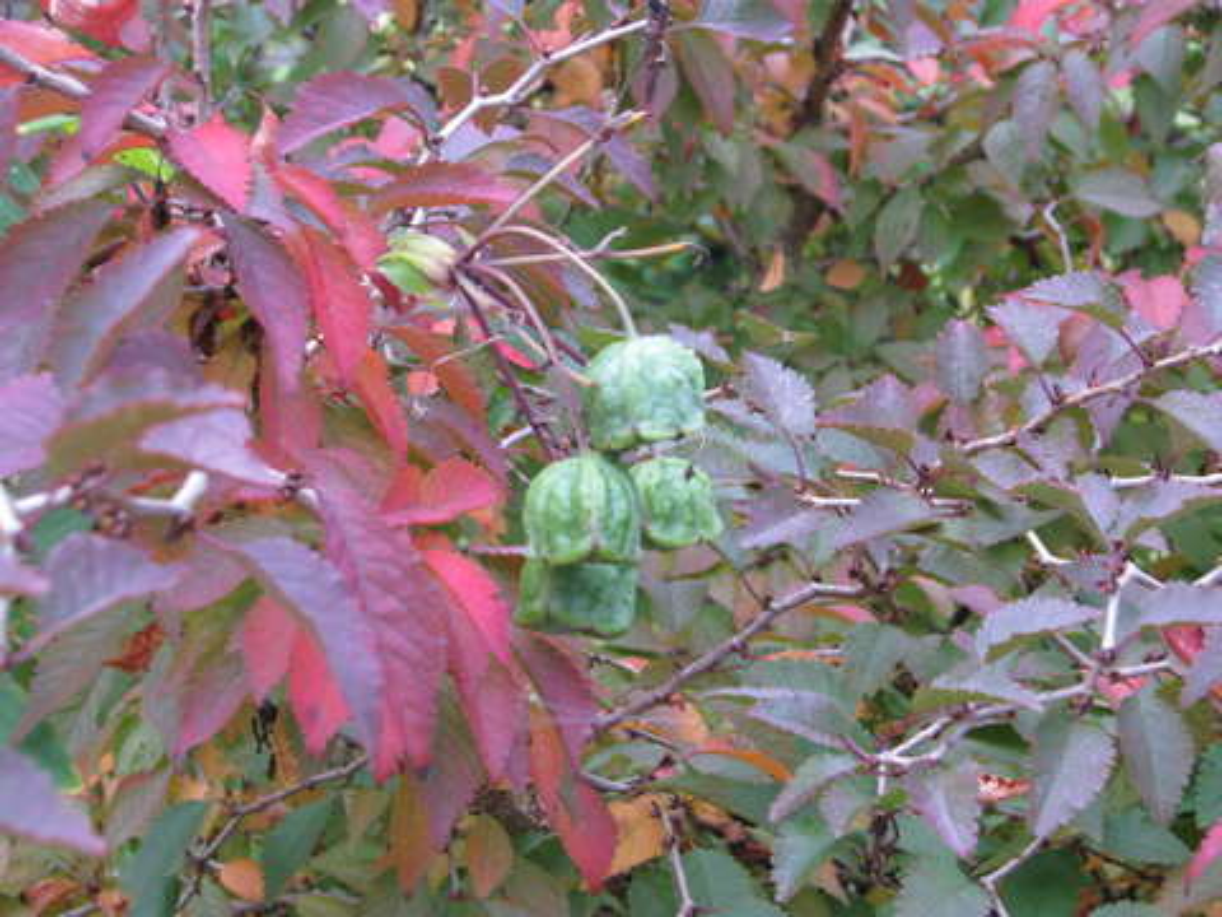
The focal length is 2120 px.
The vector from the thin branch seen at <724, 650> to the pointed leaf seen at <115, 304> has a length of 0.18 m.
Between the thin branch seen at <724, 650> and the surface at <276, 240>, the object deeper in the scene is the thin branch seen at <724, 650>.
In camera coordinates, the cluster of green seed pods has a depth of 0.37 m.
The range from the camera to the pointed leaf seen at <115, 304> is 0.35 m.
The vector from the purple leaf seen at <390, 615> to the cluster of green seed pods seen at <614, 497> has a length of 0.05 m.
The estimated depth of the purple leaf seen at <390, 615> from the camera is 0.35 m.
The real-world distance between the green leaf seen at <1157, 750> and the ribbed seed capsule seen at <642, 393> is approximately 0.13 m.
